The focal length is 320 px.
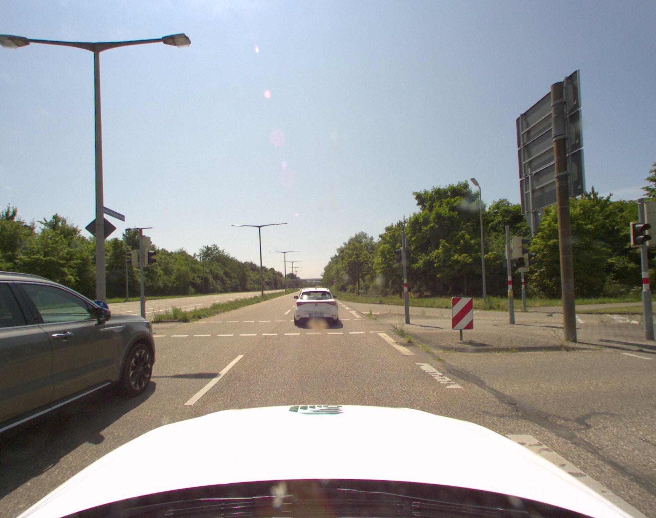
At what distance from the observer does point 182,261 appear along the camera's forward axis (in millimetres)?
67460

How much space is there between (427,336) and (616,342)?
431 cm

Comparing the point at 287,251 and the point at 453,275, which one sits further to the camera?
the point at 287,251

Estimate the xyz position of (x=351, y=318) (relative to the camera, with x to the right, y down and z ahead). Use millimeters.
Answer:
(996, 2676, 14442)

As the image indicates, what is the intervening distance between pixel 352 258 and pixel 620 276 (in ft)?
80.8

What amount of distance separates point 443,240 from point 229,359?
84.0 ft

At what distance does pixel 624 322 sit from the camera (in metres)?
11.5

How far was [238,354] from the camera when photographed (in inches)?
275

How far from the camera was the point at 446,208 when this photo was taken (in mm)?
30750

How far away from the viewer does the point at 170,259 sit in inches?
2560

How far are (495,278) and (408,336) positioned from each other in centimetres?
2704

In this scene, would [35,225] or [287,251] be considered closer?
[35,225]

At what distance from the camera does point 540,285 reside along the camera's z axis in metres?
28.2

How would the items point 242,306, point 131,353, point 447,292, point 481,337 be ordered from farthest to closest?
point 447,292, point 242,306, point 481,337, point 131,353

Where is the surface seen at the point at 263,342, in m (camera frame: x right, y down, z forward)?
(-1.78, 2.26, 8.66)

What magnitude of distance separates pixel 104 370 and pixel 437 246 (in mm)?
32373

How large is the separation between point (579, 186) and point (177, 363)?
33.4 ft

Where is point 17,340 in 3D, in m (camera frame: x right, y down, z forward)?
(-2.72, 0.71, 2.65)

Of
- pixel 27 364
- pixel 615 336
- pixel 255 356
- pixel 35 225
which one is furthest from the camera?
pixel 35 225

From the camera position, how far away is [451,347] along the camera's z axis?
7.36 m

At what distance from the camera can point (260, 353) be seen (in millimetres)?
7110

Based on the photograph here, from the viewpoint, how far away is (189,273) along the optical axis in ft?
204

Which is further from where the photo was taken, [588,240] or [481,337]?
[588,240]
